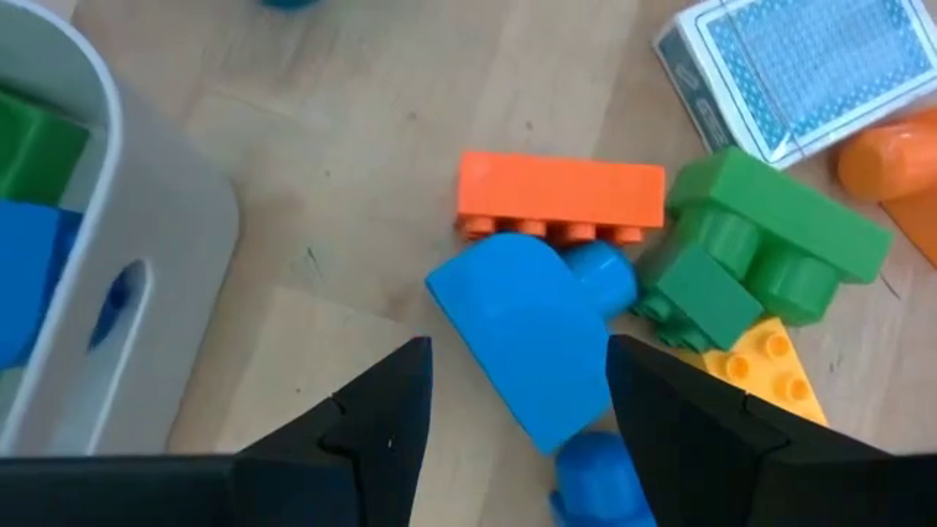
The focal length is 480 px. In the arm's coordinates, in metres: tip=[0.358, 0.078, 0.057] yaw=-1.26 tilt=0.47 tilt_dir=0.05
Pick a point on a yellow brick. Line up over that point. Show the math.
Yellow brick: at (762, 372)
Spot straight below the gripper: (495, 344)
Gap right in the image ≈ 0.090 m
Gap up in the image ≈ -0.010 m
Image right, in the arm's axes = (cos(yaw), sin(yaw)) = (cos(-1.26), sin(-1.26)) = (0.306, -0.952)
Image up, in the arm's axes = (-sin(yaw), cos(yaw)) = (0.952, 0.306)
Move = gap right × image right + gap up × image up = 0.090 × (0.306, -0.952) + (-0.010) × (0.952, 0.306) = (0.018, -0.089) m
Goal = tip + move = (0.358, 0.078) + (0.018, -0.089) = (0.376, -0.011) m
Length of the move = √(0.018² + (-0.089)²) = 0.091 m
Lined up before the move (within 0.02 m)? 0.091 ≥ 0.02, so no
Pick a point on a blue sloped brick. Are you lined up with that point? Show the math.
Blue sloped brick: at (530, 337)
Spot straight below the gripper: (495, 344)
Gap right in the image ≈ 0.010 m
Gap up in the image ≈ 0.002 m
Image right, in the arm's axes = (cos(yaw), sin(yaw)) = (cos(-1.26), sin(-1.26)) = (0.306, -0.952)
Image up, in the arm's axes = (-sin(yaw), cos(yaw)) = (0.952, 0.306)
Move = gap right × image right + gap up × image up = 0.010 × (0.306, -0.952) + 0.002 × (0.952, 0.306) = (0.005, -0.009) m
Goal = tip + move = (0.358, 0.078) + (0.005, -0.009) = (0.363, 0.069) m
Length of the move = √(0.005² + (-0.009)²) = 0.010 m
Lined up (within 0.02 m)? 0.010 < 0.02, so yes
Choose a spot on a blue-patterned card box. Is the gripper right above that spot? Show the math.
Blue-patterned card box: at (792, 72)
Spot straight below the gripper: (495, 344)
Gap right in the image ≈ 0.110 m
Gap up in the image ≈ 0.095 m
Image right, in the arm's axes = (cos(yaw), sin(yaw)) = (cos(-1.26), sin(-1.26)) = (0.306, -0.952)
Image up, in the arm's axes = (-sin(yaw), cos(yaw)) = (0.952, 0.306)
Move = gap right × image right + gap up × image up = 0.110 × (0.306, -0.952) + 0.095 × (0.952, 0.306) = (0.124, -0.076) m
Goal = tip + move = (0.358, 0.078) + (0.124, -0.076) = (0.482, 0.002) m
Length of the move = √(0.124² + (-0.076)²) = 0.145 m
Lined up (within 0.02 m)? 0.145 ≥ 0.02, so no
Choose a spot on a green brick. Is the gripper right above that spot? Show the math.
Green brick: at (754, 245)
Spot straight below the gripper: (495, 344)
Gap right in the image ≈ 0.087 m
Gap up in the image ≈ 0.031 m
Image right, in the arm's axes = (cos(yaw), sin(yaw)) = (cos(-1.26), sin(-1.26)) = (0.306, -0.952)
Image up, in the arm's axes = (-sin(yaw), cos(yaw)) = (0.952, 0.306)
Move = gap right × image right + gap up × image up = 0.087 × (0.306, -0.952) + 0.031 × (0.952, 0.306) = (0.056, -0.073) m
Goal = tip + move = (0.358, 0.078) + (0.056, -0.073) = (0.414, 0.005) m
Length of the move = √(0.056² + (-0.073)²) = 0.092 m
Lined up (within 0.02 m)? 0.092 ≥ 0.02, so no
